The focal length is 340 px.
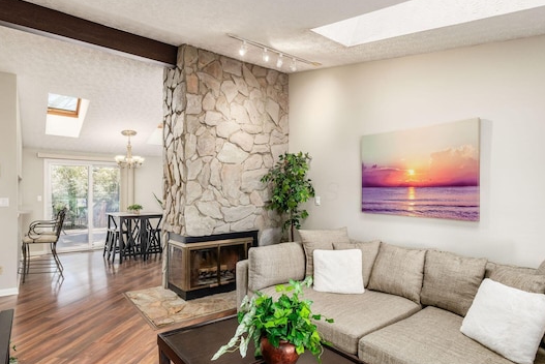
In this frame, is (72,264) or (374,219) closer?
(374,219)

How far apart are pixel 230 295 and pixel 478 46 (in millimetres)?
3578

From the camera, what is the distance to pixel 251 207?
14.1ft

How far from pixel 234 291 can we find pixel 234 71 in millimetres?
2711

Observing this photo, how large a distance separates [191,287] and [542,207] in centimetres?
338

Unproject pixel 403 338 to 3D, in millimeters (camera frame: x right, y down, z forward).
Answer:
(793, 948, 2019)

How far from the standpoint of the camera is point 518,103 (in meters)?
2.63

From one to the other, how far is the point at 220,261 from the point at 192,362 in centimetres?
247

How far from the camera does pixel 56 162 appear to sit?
6765 millimetres

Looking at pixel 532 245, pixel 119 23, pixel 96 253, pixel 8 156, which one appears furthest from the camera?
pixel 96 253

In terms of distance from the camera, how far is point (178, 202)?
391 centimetres

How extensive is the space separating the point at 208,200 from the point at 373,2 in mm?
2557

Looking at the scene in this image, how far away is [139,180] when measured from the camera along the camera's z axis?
7739mm

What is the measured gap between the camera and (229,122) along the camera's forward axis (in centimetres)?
411

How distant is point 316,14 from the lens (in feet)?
8.98

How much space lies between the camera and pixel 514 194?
2.63 meters

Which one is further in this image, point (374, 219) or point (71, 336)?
point (374, 219)

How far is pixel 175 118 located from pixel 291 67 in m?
1.52

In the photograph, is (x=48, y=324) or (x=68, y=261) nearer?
(x=48, y=324)

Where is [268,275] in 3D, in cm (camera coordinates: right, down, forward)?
(-4, 85, 303)

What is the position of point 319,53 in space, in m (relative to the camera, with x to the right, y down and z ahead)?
(0.48, -1.33, 3.55)

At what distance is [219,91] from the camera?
13.2ft

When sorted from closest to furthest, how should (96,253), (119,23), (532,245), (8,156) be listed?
(532,245) → (119,23) → (8,156) → (96,253)
